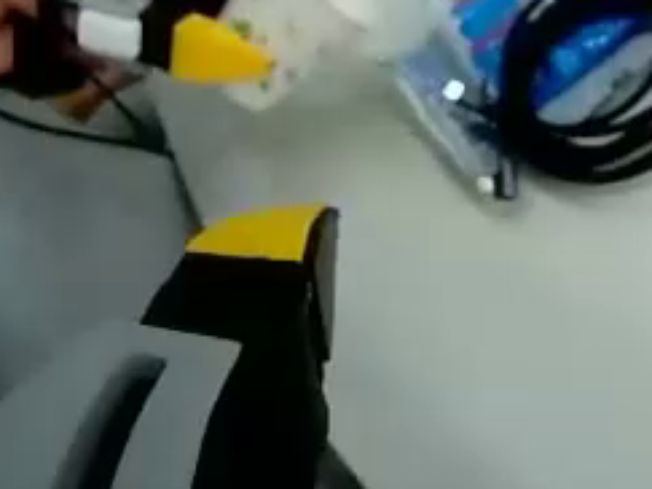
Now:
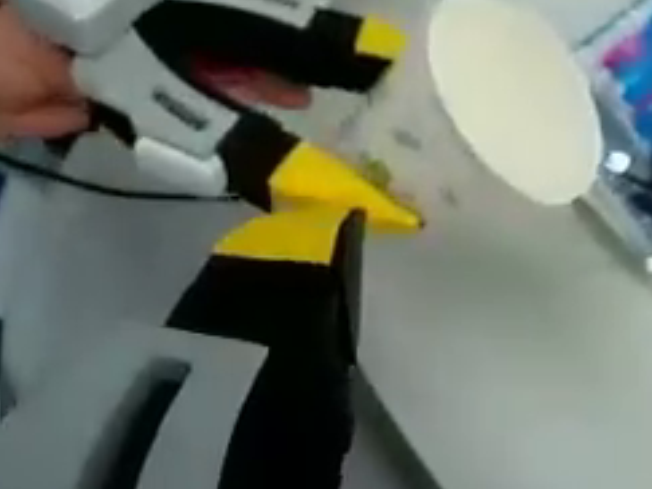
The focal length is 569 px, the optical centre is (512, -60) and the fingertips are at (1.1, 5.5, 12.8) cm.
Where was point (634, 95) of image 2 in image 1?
[471, 30]
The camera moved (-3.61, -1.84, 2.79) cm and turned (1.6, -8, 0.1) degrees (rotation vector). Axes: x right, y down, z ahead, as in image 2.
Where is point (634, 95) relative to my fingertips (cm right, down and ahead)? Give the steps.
Match in image 1: (471, 30)
Lens distortion: small
Without the rotation = (471, 30) rotated by (-1.6, 8, -0.1) degrees = (551, 46)
Parallax in x = 551 − 634 = -83 px
Pixels from centre = 551 − 512 = 39 px
Depth = (focal length × move right − pixels from centre × move ahead) ÷ parallax = (569 × (-3.61) − 39 × 2.79) ÷ (-83) = (-2054.09 − 108.81) ÷ (-83) = -2162.9 ÷ (-83) = 26.1 cm
Right of the camera ≈ 5.8 cm
Down from the camera ≈ 7.4 cm
Offset = (right, down, depth) − fingertips = (5.8, 7.4, 26.1) − (1.1, 5.5, 12.8) = (4.7, 1.9, 13.3) cm
Would the fingertips close on that exact spot? no
